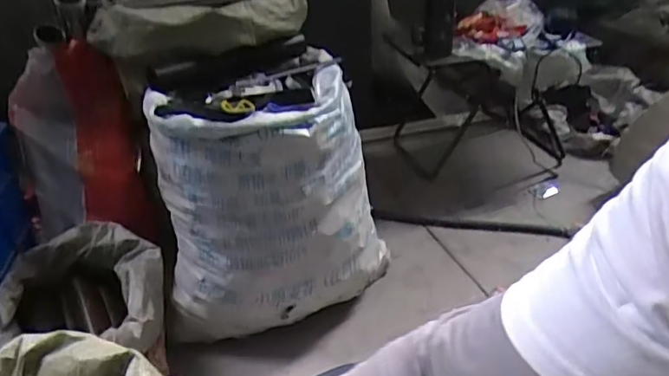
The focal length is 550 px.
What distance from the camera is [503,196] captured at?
152.0cm

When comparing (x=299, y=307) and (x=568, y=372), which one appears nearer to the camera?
(x=568, y=372)

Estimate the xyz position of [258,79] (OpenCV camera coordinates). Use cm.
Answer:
(-14.4, -20.7, 104.9)

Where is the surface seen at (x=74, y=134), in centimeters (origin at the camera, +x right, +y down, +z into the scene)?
(-59.7, -12.3, 126.8)

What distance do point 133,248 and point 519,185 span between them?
1037 millimetres

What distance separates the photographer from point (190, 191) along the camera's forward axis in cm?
96.6

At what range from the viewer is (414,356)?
36.4 centimetres

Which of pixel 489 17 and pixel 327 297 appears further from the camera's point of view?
pixel 489 17

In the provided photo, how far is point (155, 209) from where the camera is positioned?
1.244 meters

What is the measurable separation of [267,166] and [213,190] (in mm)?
106

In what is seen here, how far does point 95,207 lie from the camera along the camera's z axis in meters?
1.241

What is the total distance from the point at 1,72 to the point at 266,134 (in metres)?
0.730

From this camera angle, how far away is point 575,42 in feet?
4.735

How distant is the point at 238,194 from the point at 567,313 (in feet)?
2.426

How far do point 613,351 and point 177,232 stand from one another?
907mm

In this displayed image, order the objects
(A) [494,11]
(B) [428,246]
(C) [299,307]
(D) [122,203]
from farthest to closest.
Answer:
(A) [494,11]
(B) [428,246]
(D) [122,203]
(C) [299,307]

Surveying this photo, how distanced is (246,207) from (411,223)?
1.977 feet

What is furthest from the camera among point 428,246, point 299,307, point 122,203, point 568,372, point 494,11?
point 494,11

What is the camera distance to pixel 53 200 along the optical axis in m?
1.252

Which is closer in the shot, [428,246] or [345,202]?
[345,202]

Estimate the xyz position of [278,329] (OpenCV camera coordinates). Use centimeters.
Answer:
(-11.5, 29.0, 113.0)

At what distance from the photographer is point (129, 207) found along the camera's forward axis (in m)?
1.232

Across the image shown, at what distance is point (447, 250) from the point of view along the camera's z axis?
4.508 feet
